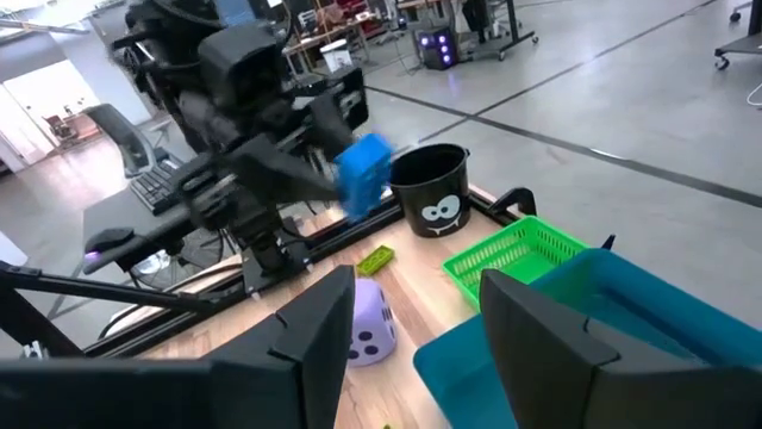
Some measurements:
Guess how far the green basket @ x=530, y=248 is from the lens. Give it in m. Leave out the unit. 0.56
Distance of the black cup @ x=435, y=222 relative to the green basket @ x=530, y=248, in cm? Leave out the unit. 16
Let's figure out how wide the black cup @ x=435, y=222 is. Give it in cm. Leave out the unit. 12
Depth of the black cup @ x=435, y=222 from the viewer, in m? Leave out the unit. 0.64
